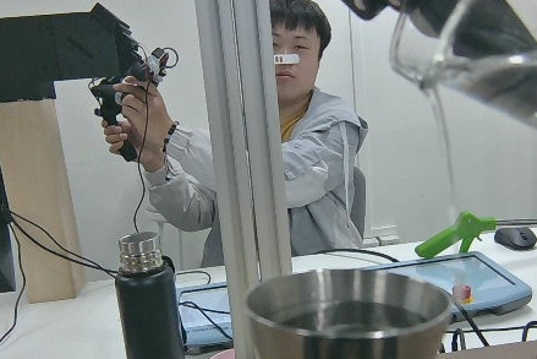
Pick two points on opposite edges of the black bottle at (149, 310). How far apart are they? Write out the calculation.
Real span ≈ 6.7 cm
Opposite edges: (120, 316), (176, 306)
Span in pixels = √((176 - 120)² + (316 - 306)²) = 57 px
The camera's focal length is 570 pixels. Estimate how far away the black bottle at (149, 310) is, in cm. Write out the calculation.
Depth = focal length · real span / span in pixels = 570 · 6.7 / 57 = 67.0 cm
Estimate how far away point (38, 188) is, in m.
1.09
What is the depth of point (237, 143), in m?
0.50
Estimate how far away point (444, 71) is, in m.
0.18
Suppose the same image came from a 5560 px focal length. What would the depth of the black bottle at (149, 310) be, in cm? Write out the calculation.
Depth = focal length · real span / span in pixels = 5560 · 6.7 / 57 = 653.5 cm
